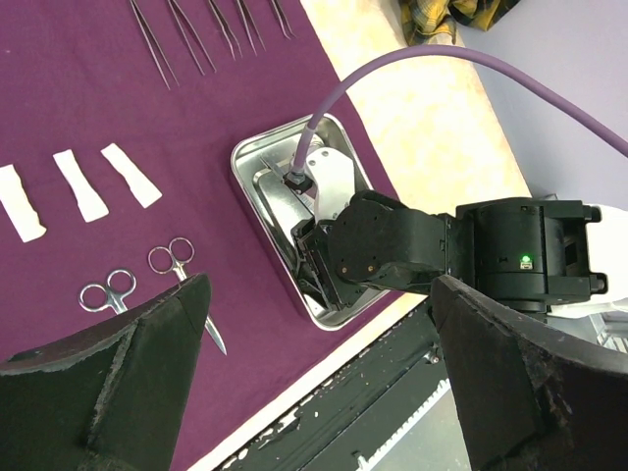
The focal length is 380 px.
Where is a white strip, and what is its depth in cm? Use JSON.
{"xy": [144, 191], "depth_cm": 40.7}
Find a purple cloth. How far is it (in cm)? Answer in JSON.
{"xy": [81, 85], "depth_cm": 39.4}
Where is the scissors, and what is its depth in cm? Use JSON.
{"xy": [114, 299], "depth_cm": 38.0}
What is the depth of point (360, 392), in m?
0.496
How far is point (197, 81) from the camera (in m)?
0.452
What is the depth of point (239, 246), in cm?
44.9
